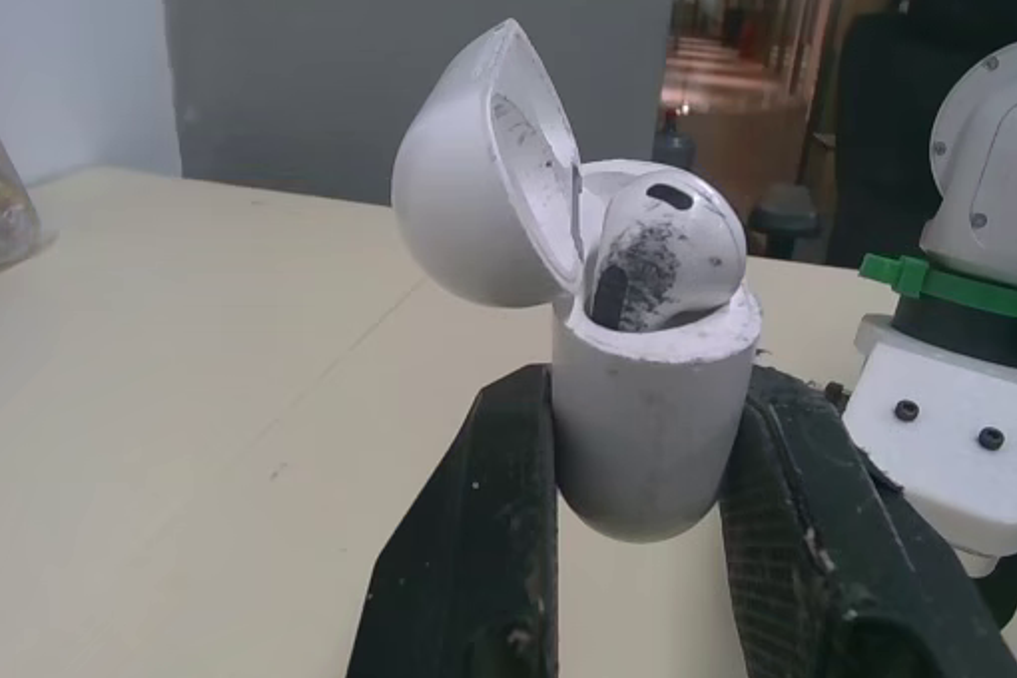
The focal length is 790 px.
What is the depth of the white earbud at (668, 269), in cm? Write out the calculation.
Actual span ≈ 1.5 cm
Edge pixels: (656, 328), (689, 174)
Apparent span = √((689 − 656)² + (328 − 174)²) = 157 px
Distance = focal length × actual span ÷ apparent span = 790 × 1.5 ÷ 157 = 7.5 cm
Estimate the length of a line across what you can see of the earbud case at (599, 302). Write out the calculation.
Actual span ≈ 5.1 cm
Edge pixels: (450, 64), (717, 490)
Apparent span = √((717 − 450)² + (490 − 64)²) = 503 px
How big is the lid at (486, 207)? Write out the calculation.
Actual span ≈ 2.8 cm
Edge pixels: (478, 38), (492, 303)
Apparent span = √((492 − 478)² + (303 − 38)²) = 265 px
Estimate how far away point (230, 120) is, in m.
0.812
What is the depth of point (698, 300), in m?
0.073
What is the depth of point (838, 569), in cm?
6.1
